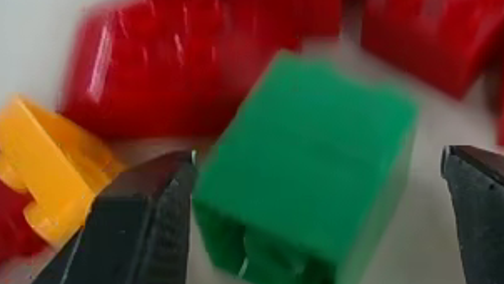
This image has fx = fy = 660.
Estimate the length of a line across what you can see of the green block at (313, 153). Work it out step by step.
Physical span ≈ 4.4 cm
Edges: (251, 282), (351, 77)
Span in the image = √((351 - 251)² + (282 - 77)²) = 228 px
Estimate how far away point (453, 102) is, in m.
0.153
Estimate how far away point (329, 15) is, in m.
0.162
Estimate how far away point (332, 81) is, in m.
0.125
